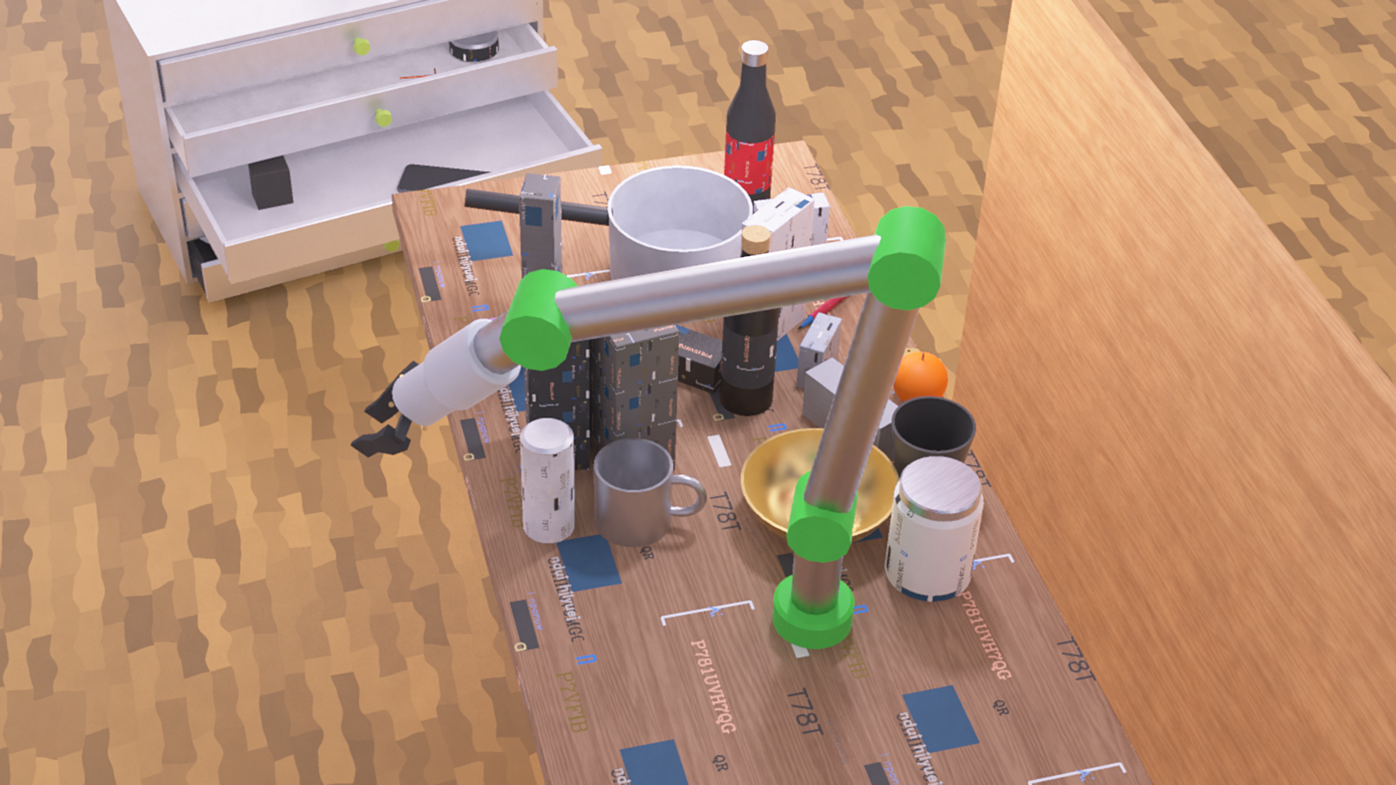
What's the distance between the can seen at column 547, row 480 and the bottle seen at column 750, row 346?
=> 0.29 m
What is the distance between the camera and the can seen at column 547, row 480?
=> 2.03 m
Find the depth of pixel column 617, row 249.
=> 2.38 m
Along the viewing direction, how far away is the cup seen at column 930, row 430?
=> 2.18 m
